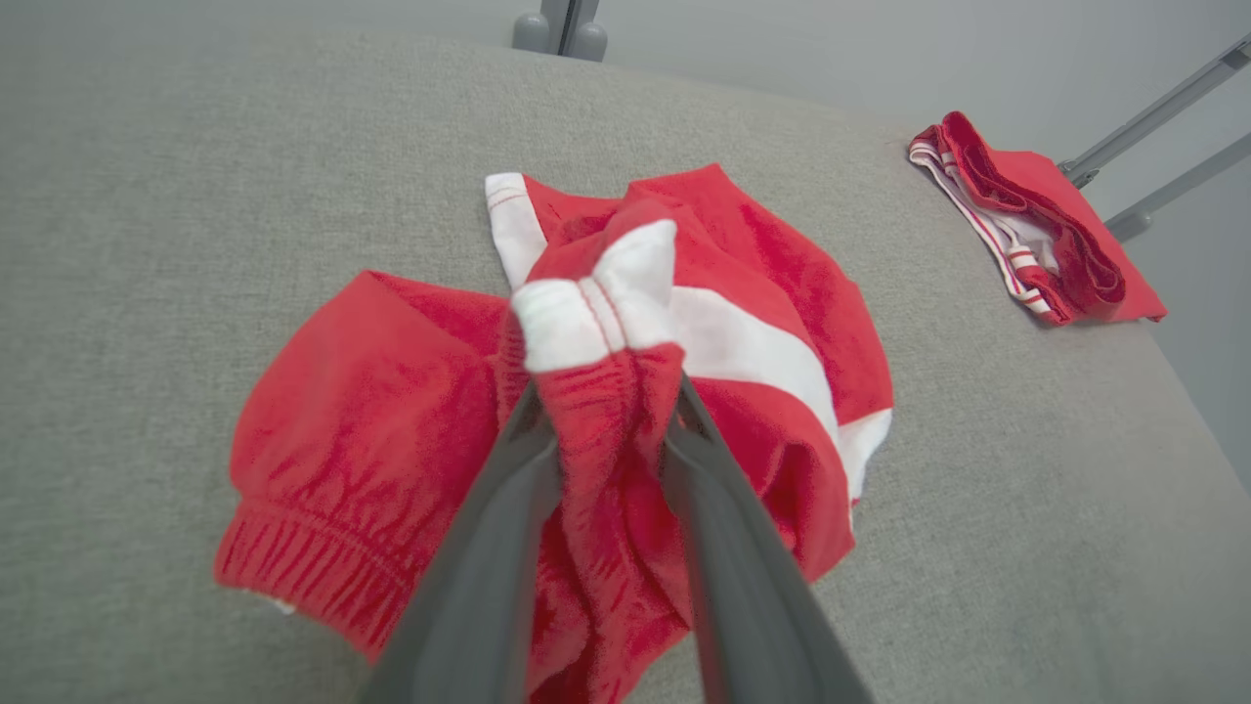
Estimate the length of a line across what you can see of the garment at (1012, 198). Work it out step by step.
Actual span ≈ 18.7 cm
Opposite edges: (949, 114), (1103, 320)
Apparent span = √((1103 − 949)² + (320 − 114)²) = 257 px
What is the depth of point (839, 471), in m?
0.123
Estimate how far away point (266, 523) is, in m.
0.096
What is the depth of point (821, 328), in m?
0.172
